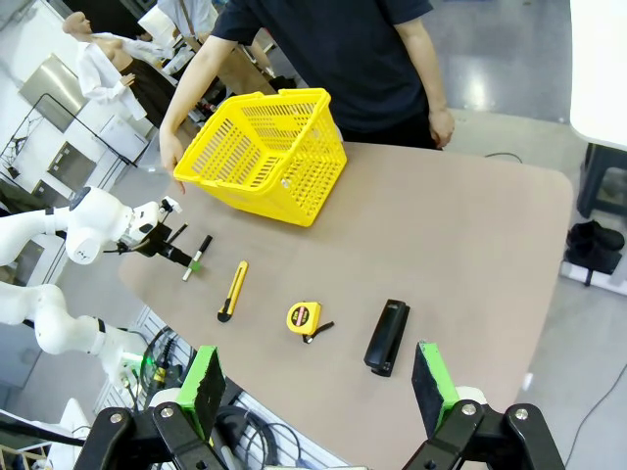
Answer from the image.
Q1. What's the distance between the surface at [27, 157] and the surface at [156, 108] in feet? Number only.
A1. 7.5

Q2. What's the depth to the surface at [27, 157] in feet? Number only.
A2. 9.7

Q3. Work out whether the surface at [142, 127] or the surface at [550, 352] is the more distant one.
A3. surface at [142, 127]

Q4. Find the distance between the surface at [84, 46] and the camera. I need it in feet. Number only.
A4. 5.8

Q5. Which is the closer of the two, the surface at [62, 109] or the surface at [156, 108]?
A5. surface at [156, 108]

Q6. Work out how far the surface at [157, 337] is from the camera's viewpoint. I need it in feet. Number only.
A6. 3.4

